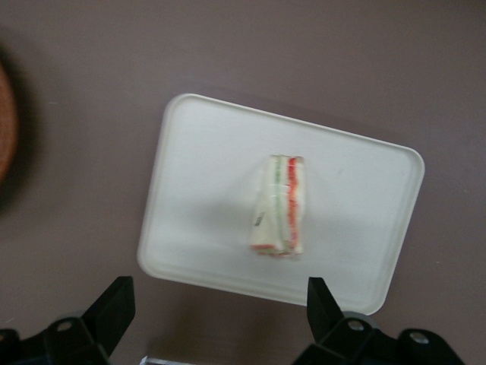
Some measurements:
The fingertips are 26.4 centimeters off the table.
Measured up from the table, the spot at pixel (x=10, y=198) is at 0.0 centimeters.
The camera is 41.9 centimeters above the table.
